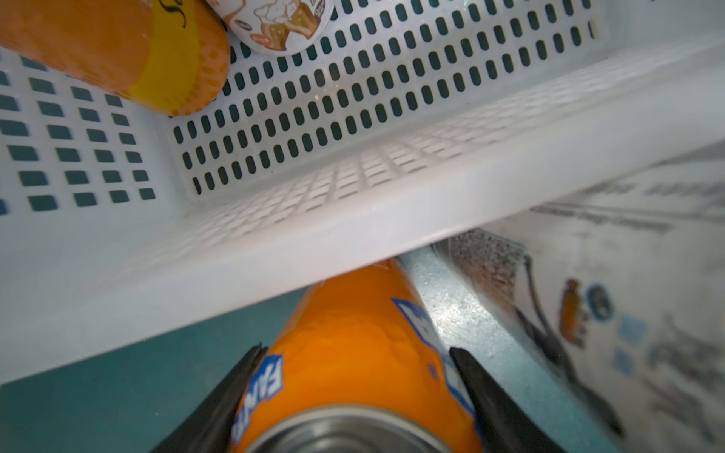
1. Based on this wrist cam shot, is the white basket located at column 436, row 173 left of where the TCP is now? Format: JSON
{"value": false}
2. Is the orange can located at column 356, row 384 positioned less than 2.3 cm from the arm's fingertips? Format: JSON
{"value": false}
